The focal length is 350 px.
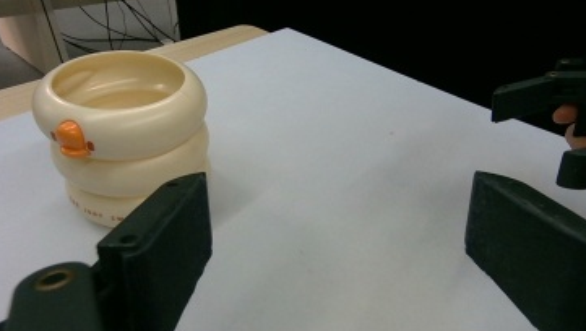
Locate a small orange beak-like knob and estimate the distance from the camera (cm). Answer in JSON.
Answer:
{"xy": [72, 137], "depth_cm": 19.9}

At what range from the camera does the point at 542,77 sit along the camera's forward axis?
0.232 m

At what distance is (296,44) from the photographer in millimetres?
566

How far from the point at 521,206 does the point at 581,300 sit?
20 mm

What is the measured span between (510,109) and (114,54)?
0.937ft

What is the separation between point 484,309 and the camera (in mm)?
245

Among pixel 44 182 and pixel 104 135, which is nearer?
pixel 104 135

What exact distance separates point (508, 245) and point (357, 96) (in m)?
0.399

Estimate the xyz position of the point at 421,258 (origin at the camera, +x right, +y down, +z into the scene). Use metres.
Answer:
(0.102, 0.074, 0.274)

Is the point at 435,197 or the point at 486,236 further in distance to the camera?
the point at 435,197

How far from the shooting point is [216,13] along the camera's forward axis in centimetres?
126.8

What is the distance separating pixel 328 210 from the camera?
307mm

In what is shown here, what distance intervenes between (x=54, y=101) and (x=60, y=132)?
0.074 feet

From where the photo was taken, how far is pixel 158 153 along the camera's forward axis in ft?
0.734

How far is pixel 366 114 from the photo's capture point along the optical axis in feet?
1.404

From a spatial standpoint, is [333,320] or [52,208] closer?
[333,320]

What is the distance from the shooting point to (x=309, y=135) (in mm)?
387

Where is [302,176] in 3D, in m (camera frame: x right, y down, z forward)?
(0.010, 0.010, 0.338)
